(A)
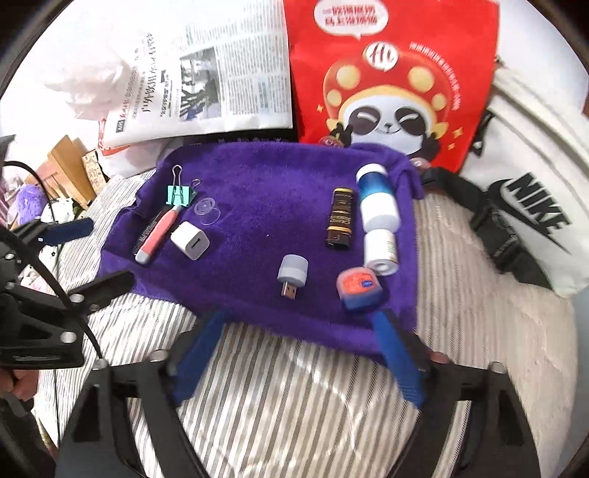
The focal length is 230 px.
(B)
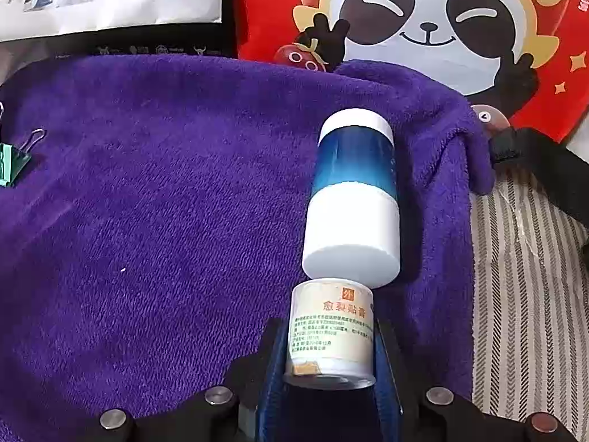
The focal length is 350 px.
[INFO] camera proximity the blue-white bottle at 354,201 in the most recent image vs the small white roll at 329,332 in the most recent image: The small white roll
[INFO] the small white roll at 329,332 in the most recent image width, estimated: 2.7 cm
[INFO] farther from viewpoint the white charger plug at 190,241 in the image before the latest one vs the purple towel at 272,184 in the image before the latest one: The purple towel
